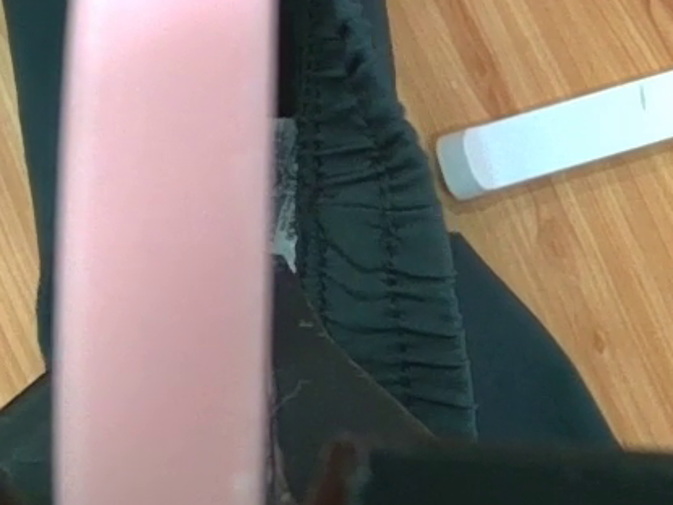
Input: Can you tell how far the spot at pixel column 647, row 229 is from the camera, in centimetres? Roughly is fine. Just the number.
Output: 50
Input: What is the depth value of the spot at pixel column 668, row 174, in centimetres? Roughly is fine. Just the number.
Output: 51
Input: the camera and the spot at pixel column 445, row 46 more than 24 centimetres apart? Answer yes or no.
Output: Yes
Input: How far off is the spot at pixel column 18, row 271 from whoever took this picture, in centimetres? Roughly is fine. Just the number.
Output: 46
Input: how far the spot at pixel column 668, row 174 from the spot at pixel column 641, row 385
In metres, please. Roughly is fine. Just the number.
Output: 0.10
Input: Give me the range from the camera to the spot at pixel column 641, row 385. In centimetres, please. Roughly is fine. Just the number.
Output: 50
